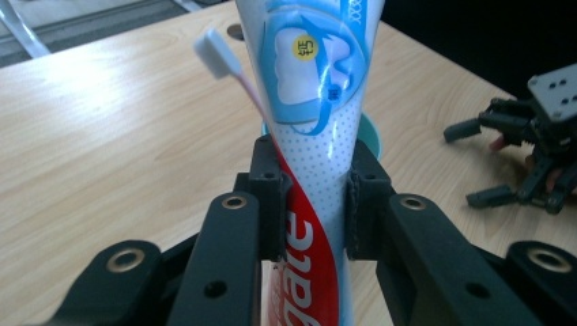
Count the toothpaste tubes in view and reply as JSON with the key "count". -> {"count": 1}
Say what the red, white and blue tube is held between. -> Two black gripper fingers
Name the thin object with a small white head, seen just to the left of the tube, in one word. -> Toothbrush
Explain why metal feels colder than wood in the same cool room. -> Metal conducts heat away from the skin faster than wood does.
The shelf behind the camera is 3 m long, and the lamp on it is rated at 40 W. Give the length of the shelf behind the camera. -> 3 m
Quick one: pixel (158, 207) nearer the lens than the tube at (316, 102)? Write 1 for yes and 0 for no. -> 0
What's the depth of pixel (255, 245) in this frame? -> ~2.4 in
